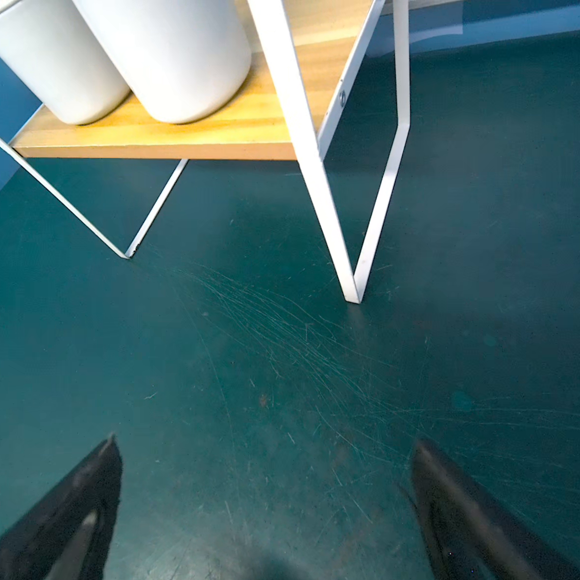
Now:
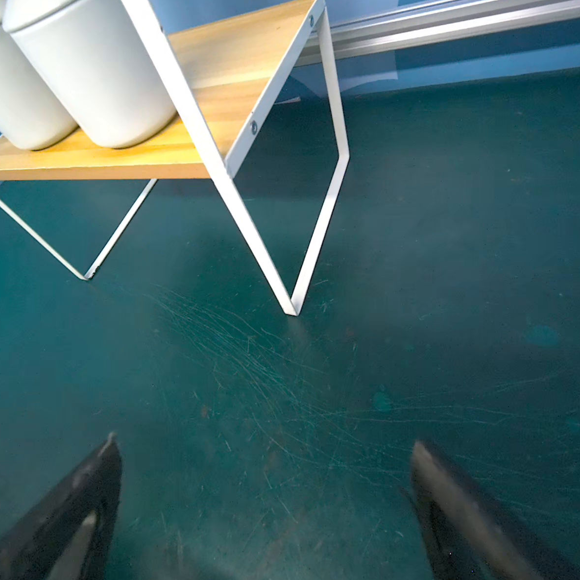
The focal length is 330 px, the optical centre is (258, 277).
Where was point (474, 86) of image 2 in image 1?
[559, 41]
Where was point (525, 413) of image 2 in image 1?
out of view
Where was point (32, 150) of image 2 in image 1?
[79, 124]
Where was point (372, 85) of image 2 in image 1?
[432, 42]
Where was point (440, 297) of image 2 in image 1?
[525, 287]
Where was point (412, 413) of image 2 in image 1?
[496, 415]
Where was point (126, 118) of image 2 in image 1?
[193, 89]
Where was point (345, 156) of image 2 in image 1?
[406, 124]
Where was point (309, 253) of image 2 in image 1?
[369, 235]
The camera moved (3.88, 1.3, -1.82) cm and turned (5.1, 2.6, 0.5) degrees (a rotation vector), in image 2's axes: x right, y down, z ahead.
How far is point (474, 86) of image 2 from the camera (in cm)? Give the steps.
In image 1: (559, 41)
Lens distortion: small, but non-square pixels can throw off triangulation
Depth ≈ 40.6 cm
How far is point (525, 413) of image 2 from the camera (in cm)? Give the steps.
In image 1: out of view, so can't triangulate
Depth ≈ 21.3 cm
